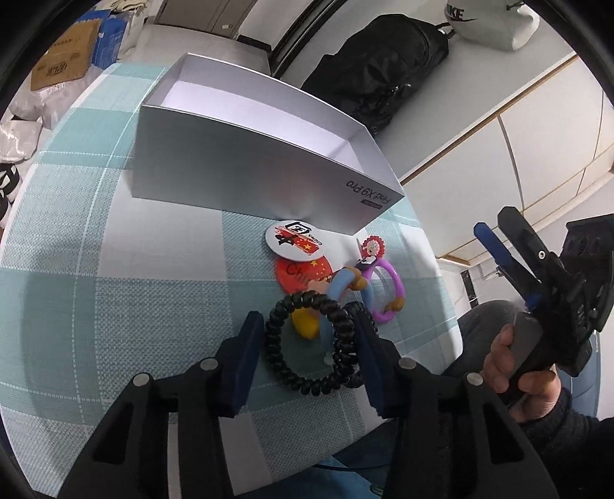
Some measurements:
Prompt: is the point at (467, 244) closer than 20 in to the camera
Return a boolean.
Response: false

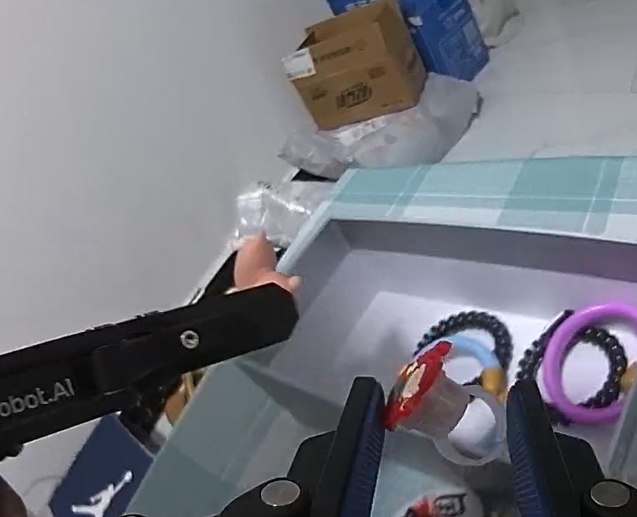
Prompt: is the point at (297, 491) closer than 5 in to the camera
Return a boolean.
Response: true

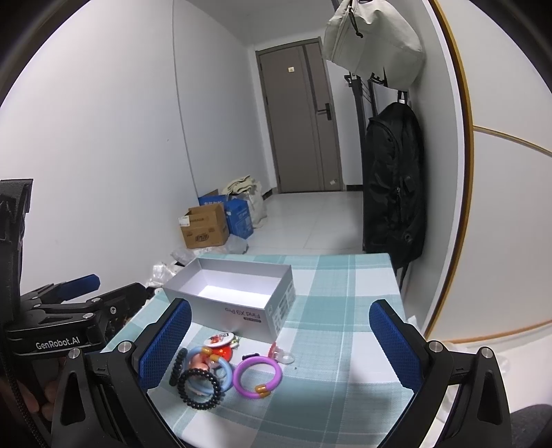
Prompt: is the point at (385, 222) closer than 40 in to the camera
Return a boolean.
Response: true

